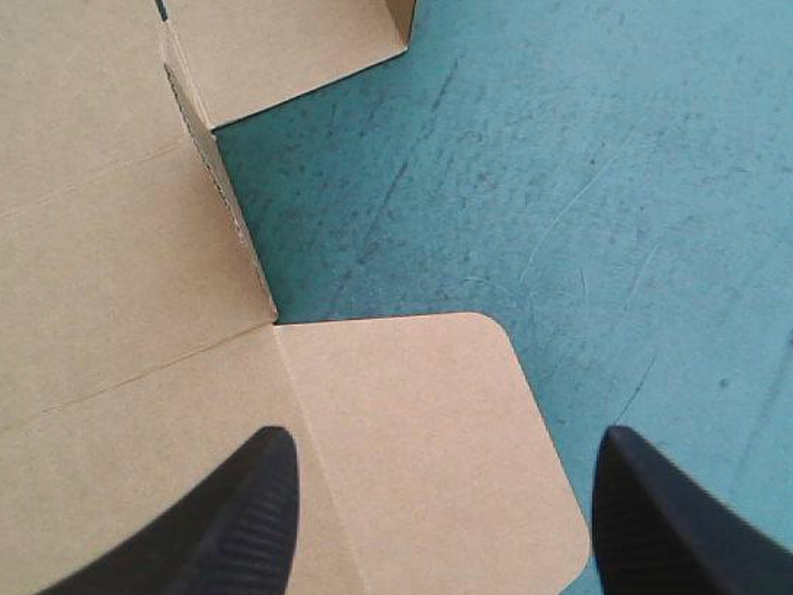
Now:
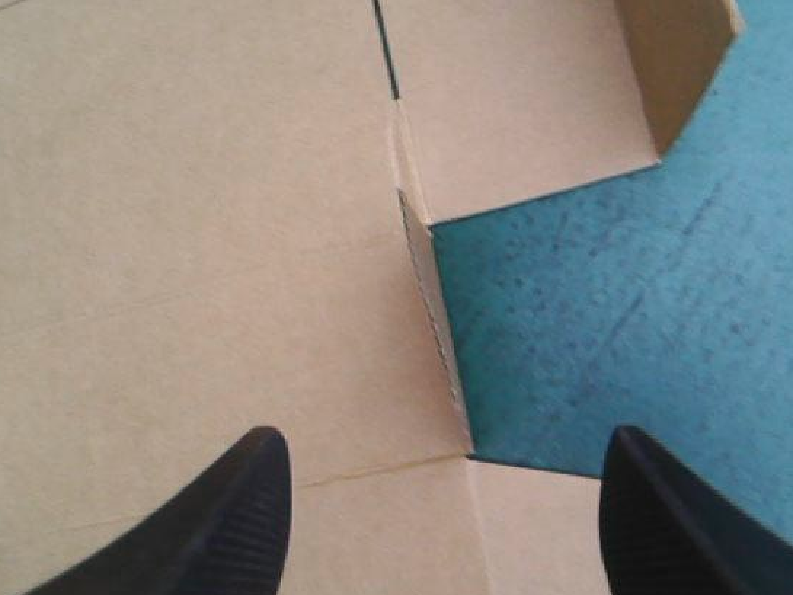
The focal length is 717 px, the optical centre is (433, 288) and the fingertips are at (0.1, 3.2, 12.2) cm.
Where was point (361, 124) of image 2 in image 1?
[133, 46]
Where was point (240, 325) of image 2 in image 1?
[33, 250]
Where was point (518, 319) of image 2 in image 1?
[305, 199]
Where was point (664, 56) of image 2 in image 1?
out of view
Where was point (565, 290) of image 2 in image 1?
[342, 168]
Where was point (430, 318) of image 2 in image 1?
[226, 208]
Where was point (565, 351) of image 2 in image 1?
[349, 219]
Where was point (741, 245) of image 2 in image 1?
[478, 109]
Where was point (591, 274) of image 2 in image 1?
[363, 151]
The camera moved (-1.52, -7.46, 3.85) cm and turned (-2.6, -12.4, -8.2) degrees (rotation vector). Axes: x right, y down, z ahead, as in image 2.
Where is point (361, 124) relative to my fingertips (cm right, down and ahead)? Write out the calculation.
Match in image 1: (133, 46)
Lens distortion: small
Without the rotation = (133, 46) rotated by (2.6, 12.4, 8.2) degrees = (336, -4)
Parallax in y = -4 - 124 = -128 px
Pixels from centre = -4 - 288 = -292 px
Depth = (focal length * move down - pixels from centre * move ahead) / parallax = (717 * (-7.46) - (-292) * 3.85) / (-128) = (-5348.82 - (-1124.2)) / (-128) = -4224.62 / (-128) = 33.0 cm
Right of the camera = (x - centre x) * depth / focal length = (361 - 433) * 33.0 / 717 = -3.3 cm
Down from the camera = (y - centre y) * depth / focal length = (124 - 288) * 33.0 / 717 = -7.5 cm
Offset = (right, down, depth) - fingertips = (-3.3, -7.5, 33.0) - (0.1, 3.2, 12.2) = (-3.4, -10.7, 20.8) cm
Between the fingers? no
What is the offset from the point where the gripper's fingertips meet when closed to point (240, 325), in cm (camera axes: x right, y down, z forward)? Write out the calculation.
Match in image 1: (33, 250)
Lens distortion: small
Without the rotation = (33, 250) rotated by (2.6, 12.4, 8.2) degrees = (226, 180)
Parallax in y = 180 - 325 = -145 px
Pixels from centre = 180 - 288 = -108 px
Depth = (focal length * move down - pixels from centre * move ahead) / parallax = (717 * (-7.46) - (-108) * 3.85) / (-145) = (-5348.82 - (-415.8)) / (-145) = -4933.02 / (-145) = 34.0 cm
Right of the camera = (x - centre x) * depth / focal length = (240 - 433) * 34.0 / 717 = -9.2 cm
Down from the camera = (y - centre y) * depth / focal length = (325 - 288) * 34.0 / 717 = 1.8 cm
Offset = (right, down, depth) - fingertips = (-9.2, 1.8, 34.0) - (0.1, 3.2, 12.2) = (-9.3, -1.4, 21.8) cm
Between the fingers? no
